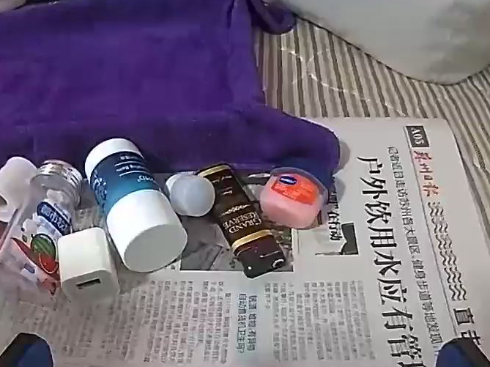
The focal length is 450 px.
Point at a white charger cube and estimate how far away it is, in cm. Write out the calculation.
Pixel: (82, 255)
Endpoints: (77, 231), (94, 302)
Size in pixels = sqrt((94 - 77)^2 + (302 - 231)^2) = 73 px
Physical size ≈ 3.7 cm
Distance = focal length * physical size / size in pixels = 450 * 3.7 / 73 = 22.8 cm
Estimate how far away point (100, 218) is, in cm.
26.0
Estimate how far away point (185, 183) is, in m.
0.245
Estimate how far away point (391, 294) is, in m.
0.221
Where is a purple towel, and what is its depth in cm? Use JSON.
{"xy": [160, 69], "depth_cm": 35.3}
